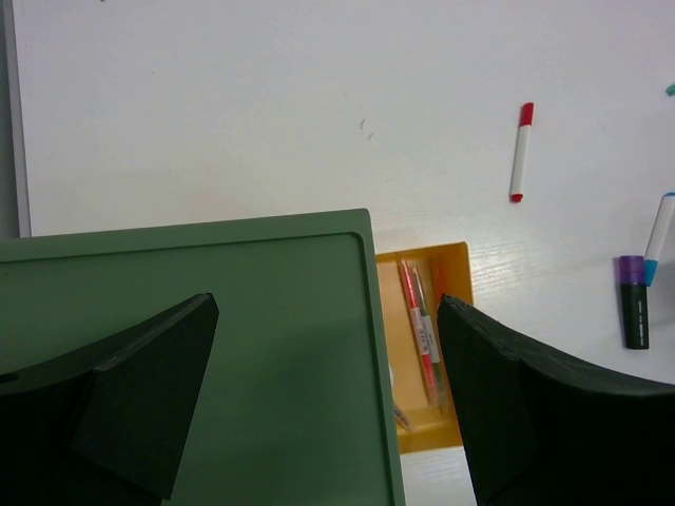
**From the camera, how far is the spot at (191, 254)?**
approximately 0.205 m

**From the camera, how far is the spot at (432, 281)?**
approximately 0.442 m

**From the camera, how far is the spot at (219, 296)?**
approximately 0.205 m

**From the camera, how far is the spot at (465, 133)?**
approximately 0.476 m

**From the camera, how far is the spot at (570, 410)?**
approximately 0.065 m

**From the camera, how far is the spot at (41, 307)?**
approximately 0.193 m

